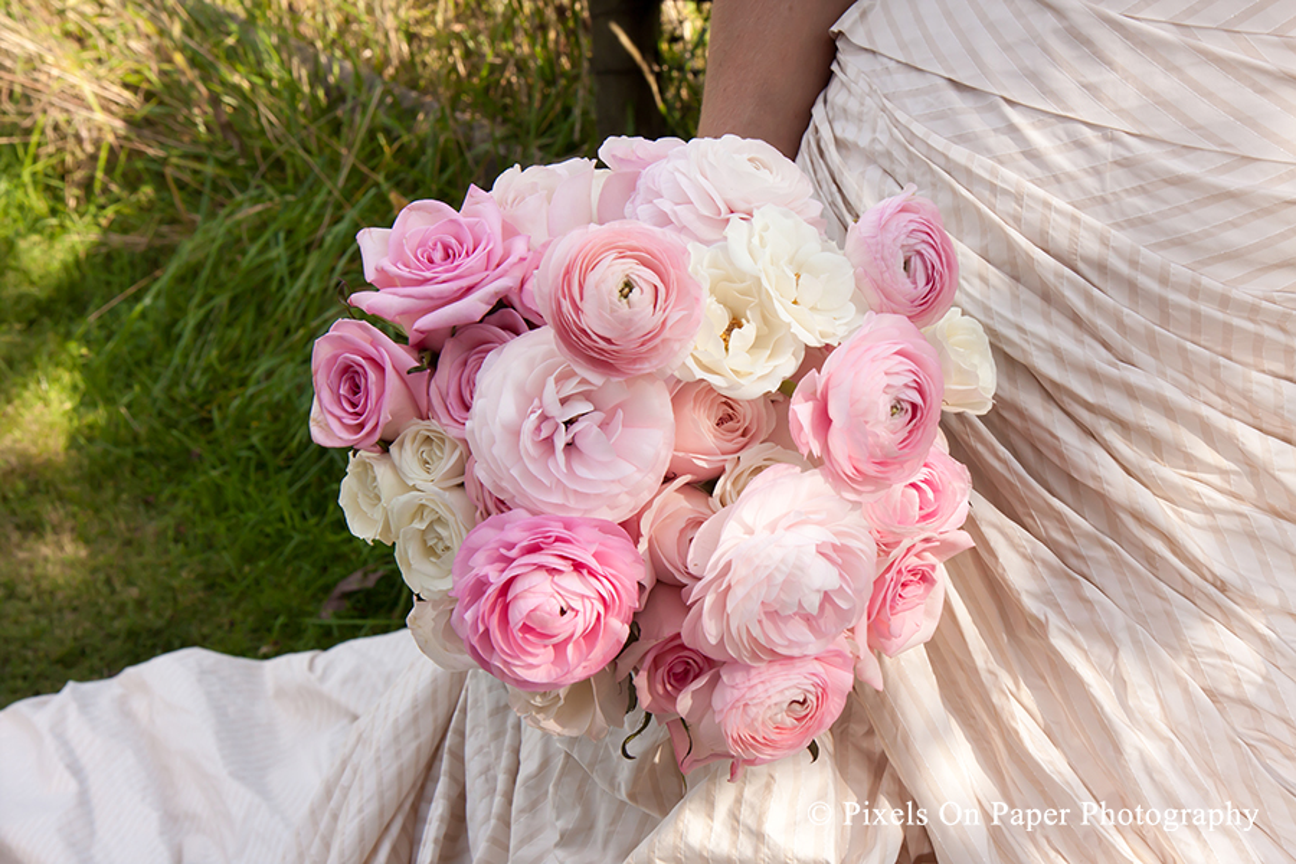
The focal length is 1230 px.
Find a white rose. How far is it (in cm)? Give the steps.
Position in the image: (719, 186)
Edges: (631, 196), (808, 177)
Apparent span = √((808 - 631)² + (196 - 177)²) = 178 px
Actual span ≈ 7.5 cm
Distance = focal length × actual span / apparent span = 1230 × 7.5 / 178 = 51.8 cm
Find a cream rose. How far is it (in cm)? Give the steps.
Position in the image: (738, 330)
Edges: (710, 246), (759, 395)
Apparent span = √((759 - 710)² + (395 - 246)²) = 157 px
Actual span ≈ 6.1 cm
Distance = focal length × actual span / apparent span = 1230 × 6.1 / 157 = 47.8 cm
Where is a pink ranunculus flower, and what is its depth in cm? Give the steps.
Position in the image: (568, 432)
Edges: (474, 396), (664, 471)
Apparent span = √((664 - 474)² + (471 - 396)²) = 204 px
Actual span ≈ 7.7 cm
Distance = focal length × actual span / apparent span = 1230 × 7.7 / 204 = 46.4 cm
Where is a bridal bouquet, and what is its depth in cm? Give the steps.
Position in the image: (661, 437)
Edges: (321, 339), (966, 534)
Apparent span = √((966 - 321)² + (534 - 339)²) = 674 px
Actual span ≈ 26.7 cm
Distance = focal length × actual span / apparent span = 1230 × 26.7 / 674 = 48.7 cm
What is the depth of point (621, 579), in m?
0.456
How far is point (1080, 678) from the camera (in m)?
0.544
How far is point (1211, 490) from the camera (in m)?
0.532
